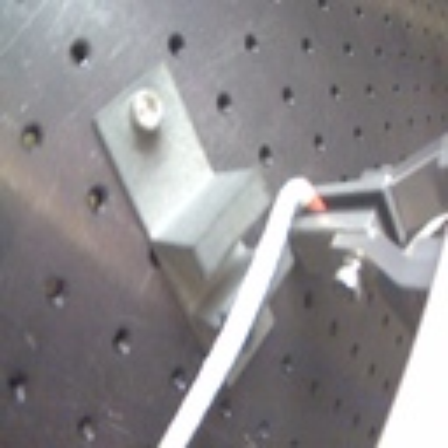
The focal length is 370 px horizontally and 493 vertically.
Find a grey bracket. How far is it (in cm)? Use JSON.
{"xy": [194, 218], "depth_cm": 10.5}
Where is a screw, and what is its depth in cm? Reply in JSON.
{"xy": [148, 106], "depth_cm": 10.7}
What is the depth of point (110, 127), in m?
0.102
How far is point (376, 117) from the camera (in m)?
0.194
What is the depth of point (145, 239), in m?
0.113
